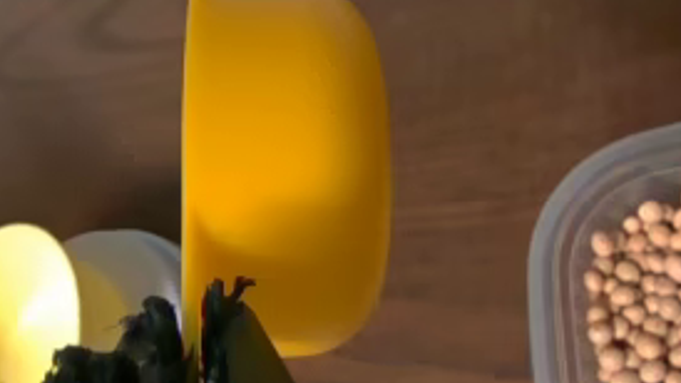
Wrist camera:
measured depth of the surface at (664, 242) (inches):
10.0
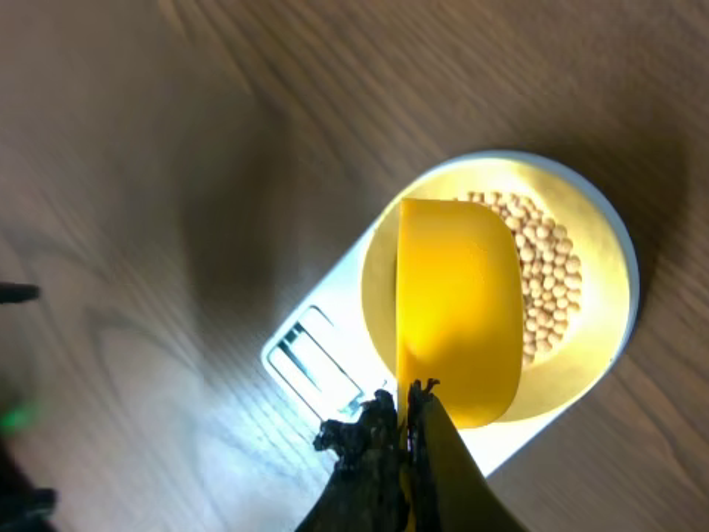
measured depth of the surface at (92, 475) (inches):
15.6
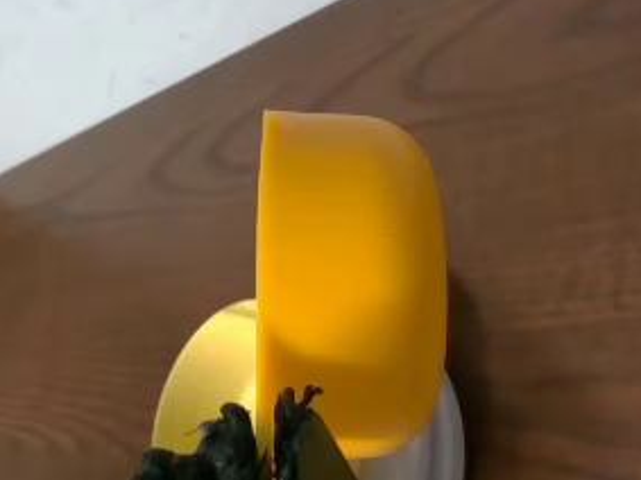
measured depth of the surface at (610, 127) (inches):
14.4
